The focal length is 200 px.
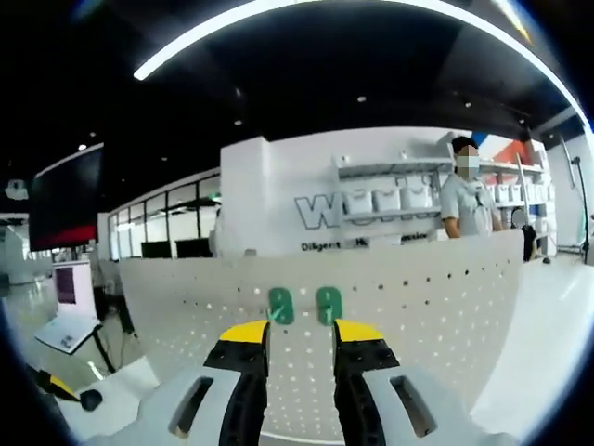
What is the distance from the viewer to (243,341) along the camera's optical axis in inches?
3.12

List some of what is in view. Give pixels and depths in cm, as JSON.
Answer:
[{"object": "person", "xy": [467, 200], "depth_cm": 95.1}, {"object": "pegboard", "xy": [436, 315], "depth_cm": 16.1}]

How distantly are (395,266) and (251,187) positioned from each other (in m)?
2.636

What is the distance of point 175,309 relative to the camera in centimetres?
24.3

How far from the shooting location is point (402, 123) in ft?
7.488

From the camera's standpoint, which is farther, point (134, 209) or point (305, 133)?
point (134, 209)

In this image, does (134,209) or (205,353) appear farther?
(134,209)

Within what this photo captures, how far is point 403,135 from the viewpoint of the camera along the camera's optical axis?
7.730 ft

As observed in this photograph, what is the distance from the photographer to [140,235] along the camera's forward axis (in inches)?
153.08

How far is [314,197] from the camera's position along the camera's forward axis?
2.682 m

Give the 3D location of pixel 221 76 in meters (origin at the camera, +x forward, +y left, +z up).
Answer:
(1.451, 0.818, 1.585)

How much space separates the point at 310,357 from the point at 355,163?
6.834 ft

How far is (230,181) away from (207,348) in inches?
108.31

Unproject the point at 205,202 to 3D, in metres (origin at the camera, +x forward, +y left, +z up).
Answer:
(3.608, 1.906, 0.562)

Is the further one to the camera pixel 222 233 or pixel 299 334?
pixel 222 233

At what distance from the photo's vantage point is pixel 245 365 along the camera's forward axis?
61 millimetres

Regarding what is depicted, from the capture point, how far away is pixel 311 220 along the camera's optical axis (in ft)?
8.843

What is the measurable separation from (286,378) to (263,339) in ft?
0.604
